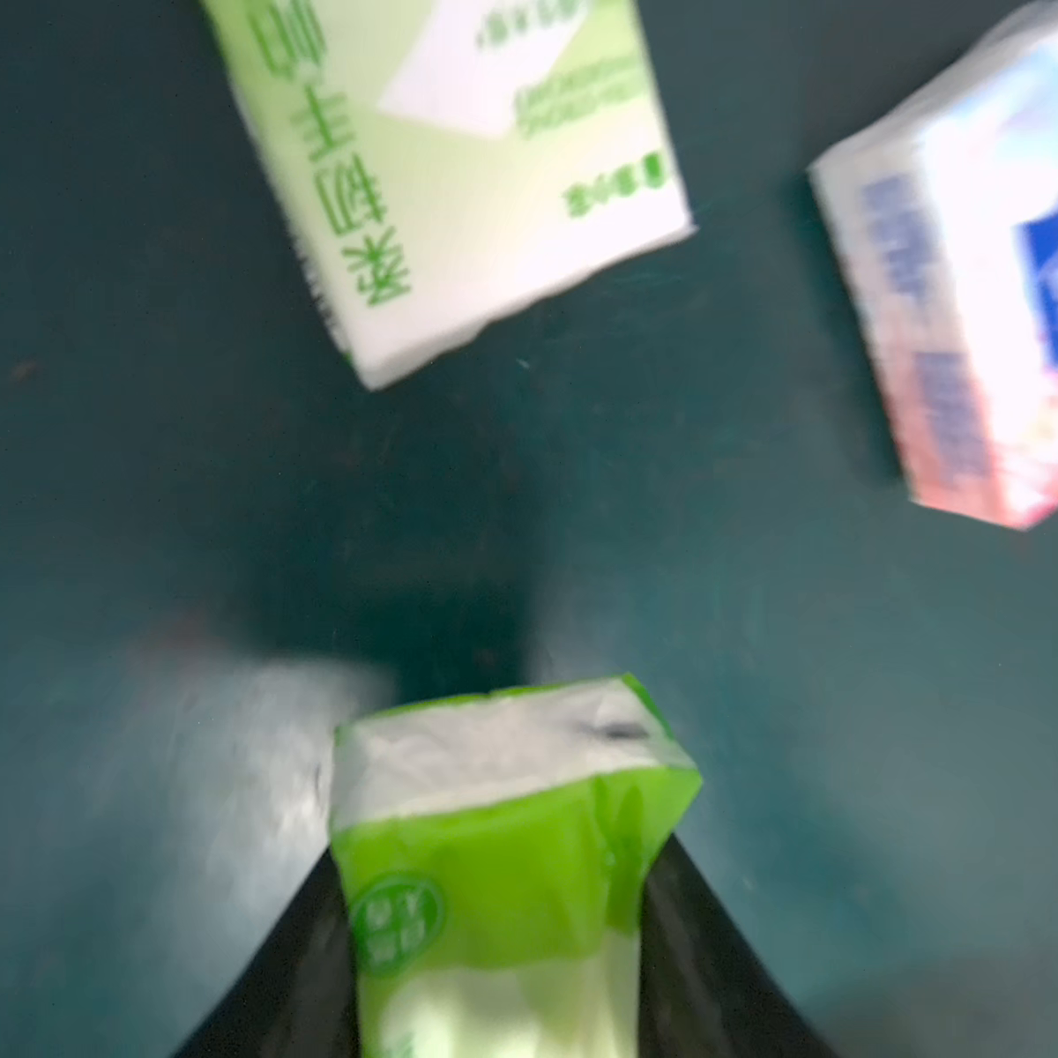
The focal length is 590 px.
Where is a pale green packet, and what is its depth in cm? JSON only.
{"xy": [447, 175], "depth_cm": 7.6}
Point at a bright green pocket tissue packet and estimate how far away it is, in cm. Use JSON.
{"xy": [493, 823], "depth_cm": 7.3}
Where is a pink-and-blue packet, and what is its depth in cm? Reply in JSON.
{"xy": [1017, 266], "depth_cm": 10.1}
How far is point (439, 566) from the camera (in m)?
0.115
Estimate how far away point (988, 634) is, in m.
0.156
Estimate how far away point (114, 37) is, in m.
0.085
